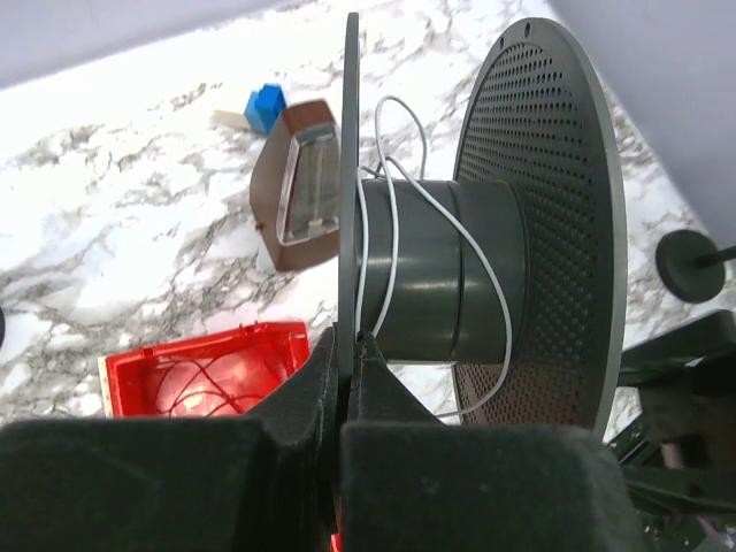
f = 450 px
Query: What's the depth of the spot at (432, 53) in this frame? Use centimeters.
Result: 63.6 centimeters
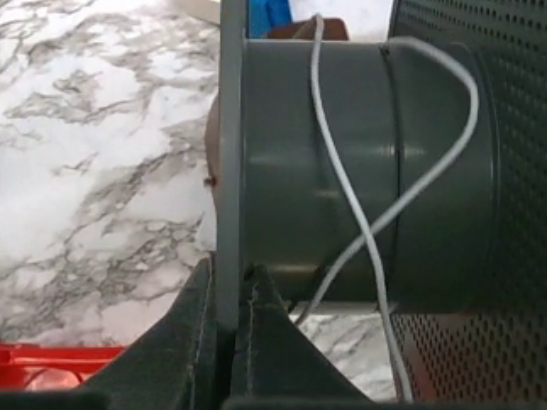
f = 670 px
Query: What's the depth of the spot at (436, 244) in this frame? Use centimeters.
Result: 15.8 centimeters
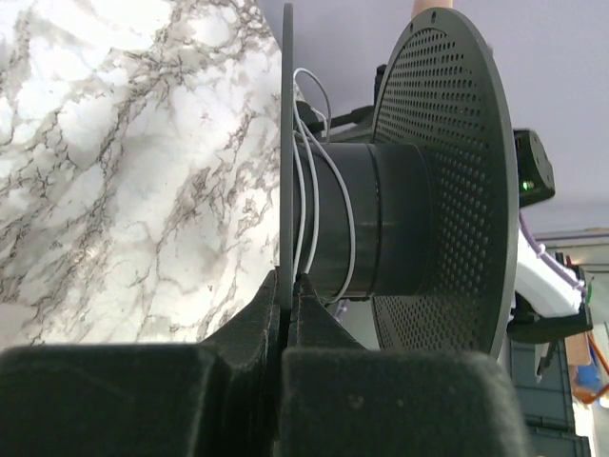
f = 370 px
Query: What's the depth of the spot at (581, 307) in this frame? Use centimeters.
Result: 50.8 centimeters
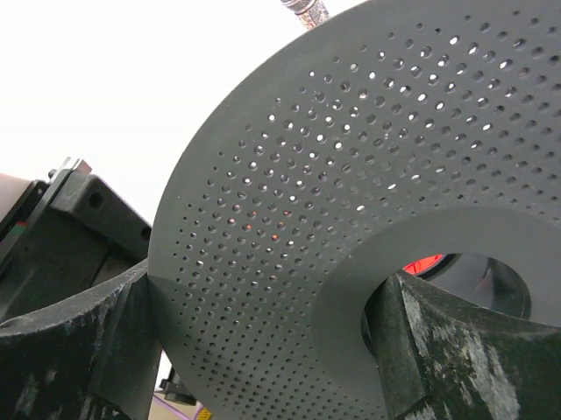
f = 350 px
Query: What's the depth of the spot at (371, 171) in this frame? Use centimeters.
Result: 8.5 centimeters
